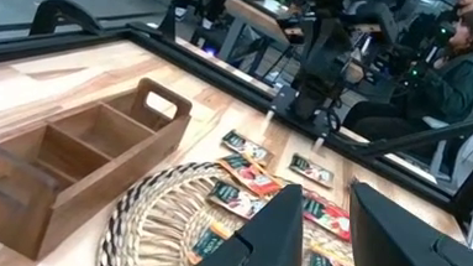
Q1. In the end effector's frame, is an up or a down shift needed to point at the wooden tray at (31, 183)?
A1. down

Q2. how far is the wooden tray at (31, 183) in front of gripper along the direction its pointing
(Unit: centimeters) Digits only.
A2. 13.4

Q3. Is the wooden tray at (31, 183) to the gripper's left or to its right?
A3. left

